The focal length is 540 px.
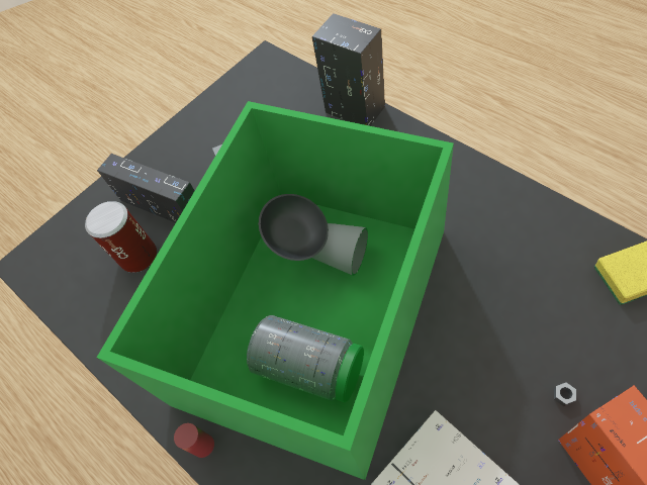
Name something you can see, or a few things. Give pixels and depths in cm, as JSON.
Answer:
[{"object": "box", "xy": [147, 187], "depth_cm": 89.9}, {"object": "can", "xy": [120, 236], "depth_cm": 83.9}, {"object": "bowl", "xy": [293, 226], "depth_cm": 83.2}, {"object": "cup", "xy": [344, 248], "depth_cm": 81.2}]

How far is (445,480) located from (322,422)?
0.586 ft

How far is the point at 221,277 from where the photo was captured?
82.7 centimetres

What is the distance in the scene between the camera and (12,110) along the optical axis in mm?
2490

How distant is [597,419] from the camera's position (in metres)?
0.578

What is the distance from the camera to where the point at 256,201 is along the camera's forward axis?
0.873 meters

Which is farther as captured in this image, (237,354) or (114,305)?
(114,305)

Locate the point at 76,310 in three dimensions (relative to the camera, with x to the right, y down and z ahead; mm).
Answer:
(-403, 112, 905)

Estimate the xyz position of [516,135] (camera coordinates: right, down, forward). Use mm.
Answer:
(735, -407, 2051)

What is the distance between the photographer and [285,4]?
263.1 centimetres

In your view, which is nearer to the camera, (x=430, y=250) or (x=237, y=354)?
(x=430, y=250)

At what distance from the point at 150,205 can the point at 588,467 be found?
2.533ft

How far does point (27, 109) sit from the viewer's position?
2.481 m

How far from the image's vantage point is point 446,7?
8.115 feet

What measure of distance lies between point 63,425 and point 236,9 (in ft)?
6.496

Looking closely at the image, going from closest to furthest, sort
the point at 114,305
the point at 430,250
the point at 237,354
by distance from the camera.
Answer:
the point at 430,250 → the point at 237,354 → the point at 114,305

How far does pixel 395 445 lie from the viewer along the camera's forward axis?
0.731 m

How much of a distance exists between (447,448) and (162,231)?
23.15 inches
